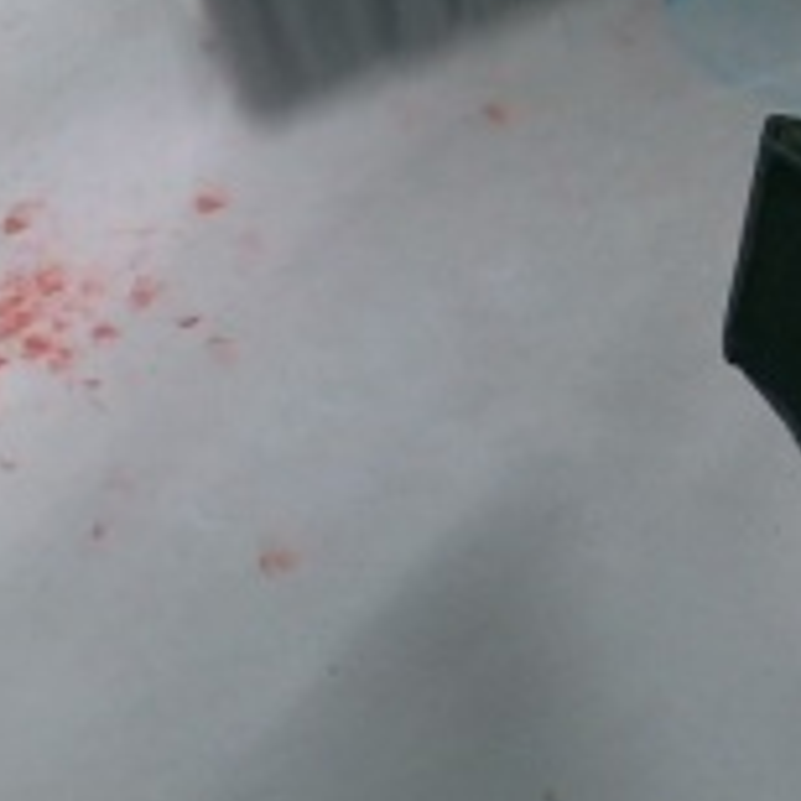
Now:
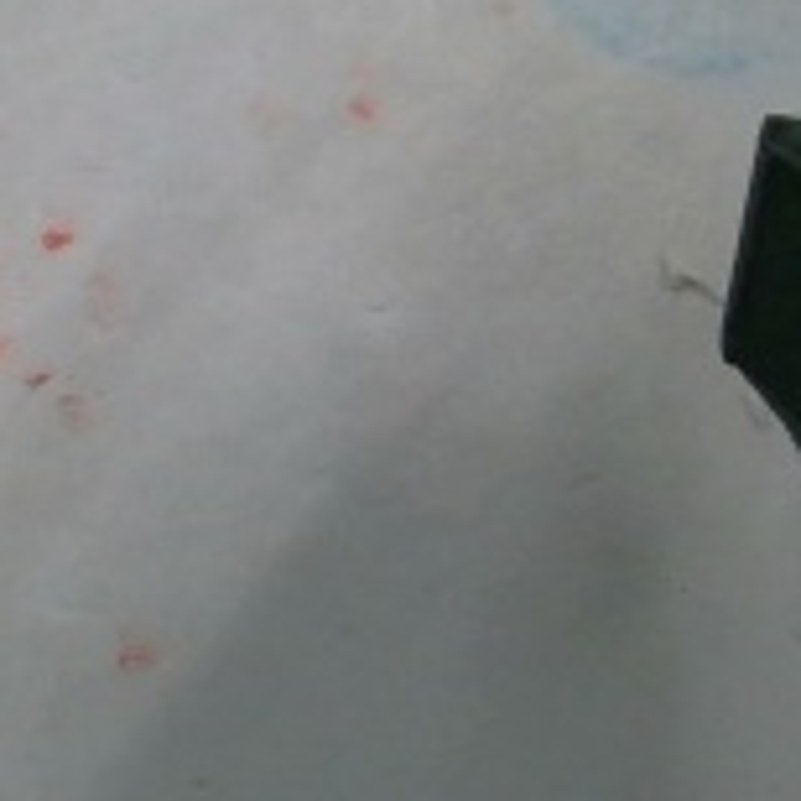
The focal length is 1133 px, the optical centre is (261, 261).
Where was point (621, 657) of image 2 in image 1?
[722, 583]
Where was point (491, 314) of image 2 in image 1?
[610, 291]
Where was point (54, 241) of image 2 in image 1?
[206, 205]
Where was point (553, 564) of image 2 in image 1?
[662, 502]
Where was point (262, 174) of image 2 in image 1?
[402, 161]
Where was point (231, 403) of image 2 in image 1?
[369, 351]
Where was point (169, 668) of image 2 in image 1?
[307, 572]
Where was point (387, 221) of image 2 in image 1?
[516, 207]
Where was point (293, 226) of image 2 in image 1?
[430, 206]
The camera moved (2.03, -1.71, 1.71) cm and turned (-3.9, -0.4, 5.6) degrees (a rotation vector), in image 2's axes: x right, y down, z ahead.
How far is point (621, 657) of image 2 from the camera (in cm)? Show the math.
Match in image 1: (722, 583)
Lens distortion: small
With the camera's turn undone = (722, 583) rotated by (3.9, 0.4, -5.6) degrees = (749, 456)
Disparity in y = 456 - 657 = -201 px
Pixels from centre = 456 - 261 = 195 px
Depth = (focal length * move down - pixels from centre * move ahead) / disparity = (1133 * (-1.71) - 195 * 1.71) / (-201) = (-1937.43 - 333.45) / (-201) = -2270.88 / (-201) = 11.3 cm
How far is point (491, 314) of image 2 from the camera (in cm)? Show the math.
Match in image 1: (610, 291)
Lens distortion: small
With the camera's turn undone = (610, 291) rotated by (3.9, 0.4, -5.6) degrees = (617, 179)
Disparity in y = 179 - 314 = -135 px
Pixels from centre = 179 - 261 = -82 px
Depth = (focal length * move down - pixels from centre * move ahead) / disparity = (1133 * (-1.71) - (-82) * 1.71) / (-135) = (-1937.43 - (-140.22)) / (-135) = -1797.21 / (-135) = 13.3 cm
